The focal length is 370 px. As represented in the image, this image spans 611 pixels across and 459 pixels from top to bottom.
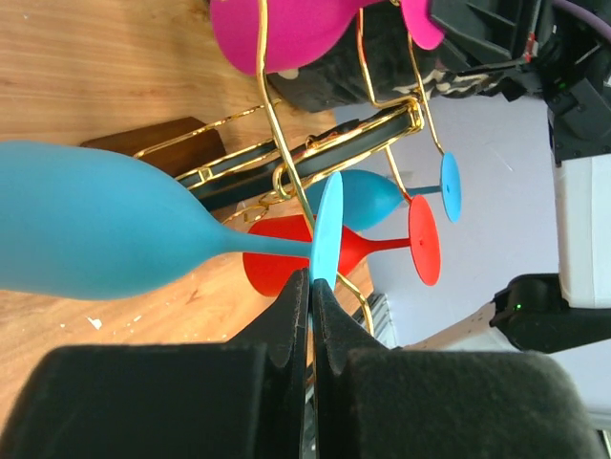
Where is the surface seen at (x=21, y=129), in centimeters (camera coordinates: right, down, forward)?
(-24.2, -8.6, 30.7)

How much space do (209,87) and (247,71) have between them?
213 millimetres

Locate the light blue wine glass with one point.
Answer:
[106,234]

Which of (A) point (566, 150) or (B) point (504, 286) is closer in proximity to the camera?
(A) point (566, 150)

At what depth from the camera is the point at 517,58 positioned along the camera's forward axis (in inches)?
10.52

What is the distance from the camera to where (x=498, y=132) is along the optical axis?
73.7 centimetres

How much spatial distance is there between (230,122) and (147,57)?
0.453 ft

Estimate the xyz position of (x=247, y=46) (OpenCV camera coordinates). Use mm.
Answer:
(-51, -148, 294)

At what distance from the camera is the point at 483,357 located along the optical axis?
0.033 metres

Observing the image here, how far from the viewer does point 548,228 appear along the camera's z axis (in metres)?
0.749

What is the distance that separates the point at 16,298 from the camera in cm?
29.1

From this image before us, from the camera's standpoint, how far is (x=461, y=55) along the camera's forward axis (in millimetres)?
275

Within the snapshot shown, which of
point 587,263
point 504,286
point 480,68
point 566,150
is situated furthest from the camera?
point 504,286

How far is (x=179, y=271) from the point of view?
17.5 cm

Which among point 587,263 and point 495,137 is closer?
point 587,263

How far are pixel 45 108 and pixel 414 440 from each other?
403 millimetres

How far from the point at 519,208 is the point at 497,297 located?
0.336 metres

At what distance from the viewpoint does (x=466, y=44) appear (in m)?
0.257
